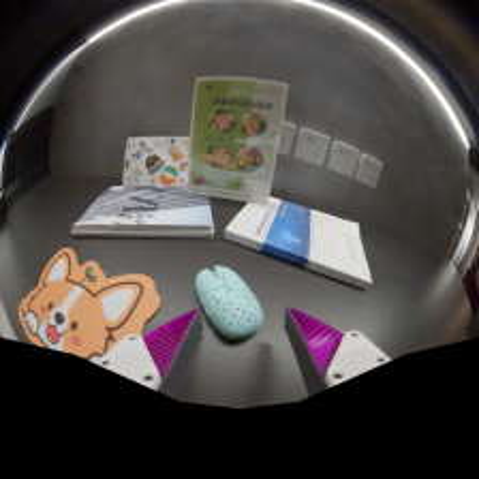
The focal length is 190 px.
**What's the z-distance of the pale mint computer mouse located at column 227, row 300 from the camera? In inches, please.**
7.6

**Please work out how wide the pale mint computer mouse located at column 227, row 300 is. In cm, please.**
5.1

